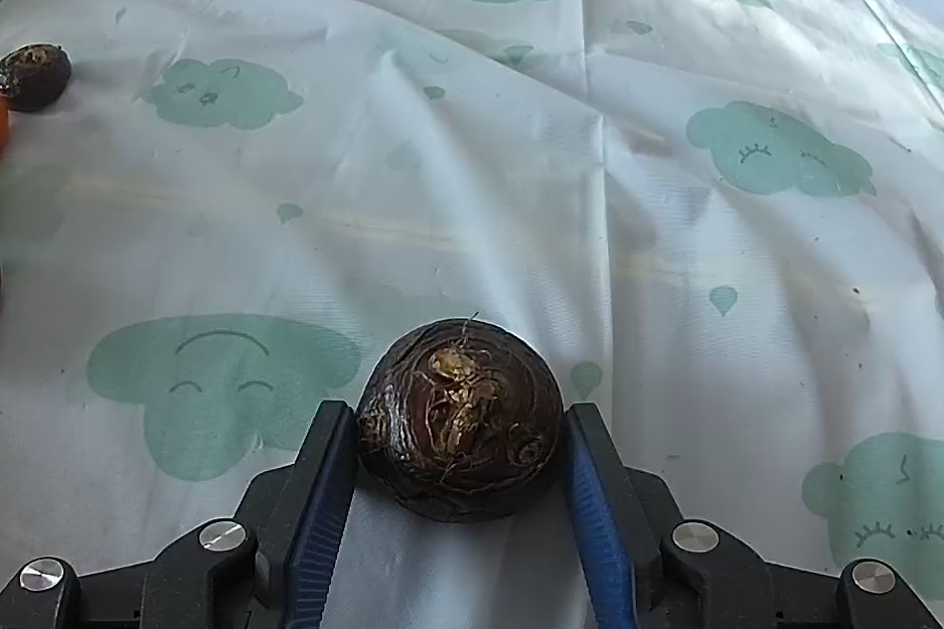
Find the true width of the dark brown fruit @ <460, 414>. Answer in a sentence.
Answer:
The breadth of the dark brown fruit @ <460, 414> is about 38 mm.
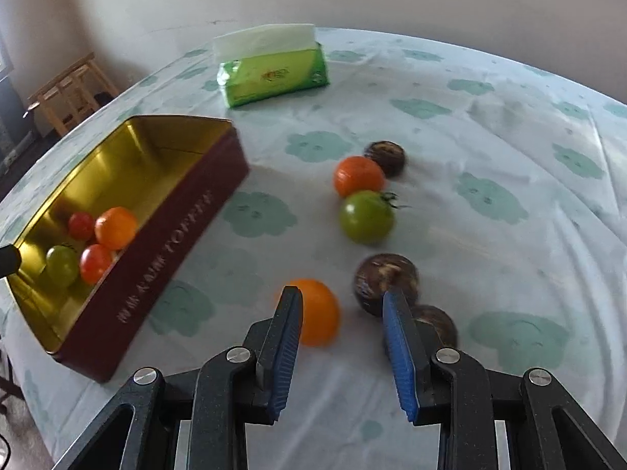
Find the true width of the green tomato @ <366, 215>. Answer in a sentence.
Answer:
The breadth of the green tomato @ <366, 215> is about 34 mm.
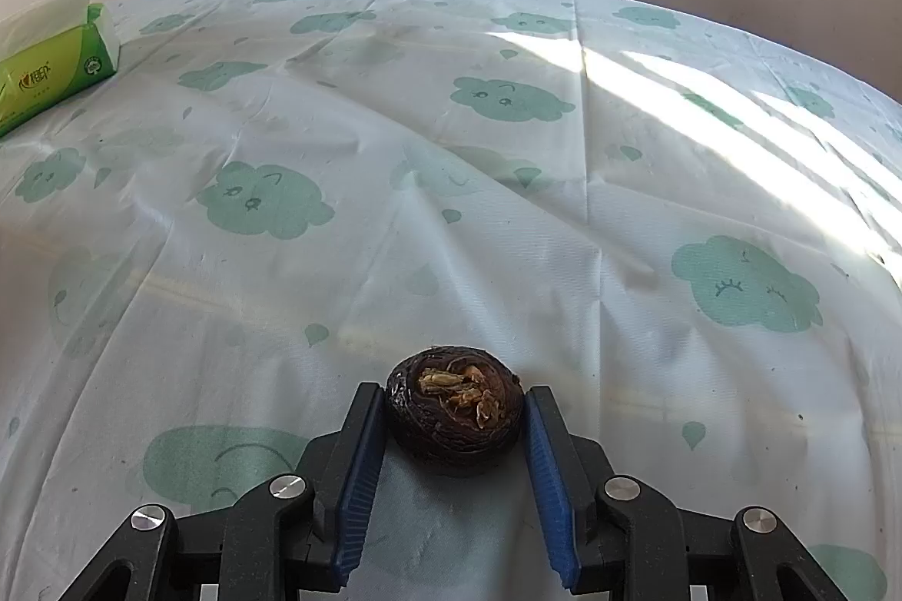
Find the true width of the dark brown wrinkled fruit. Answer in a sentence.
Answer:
The breadth of the dark brown wrinkled fruit is about 32 mm.
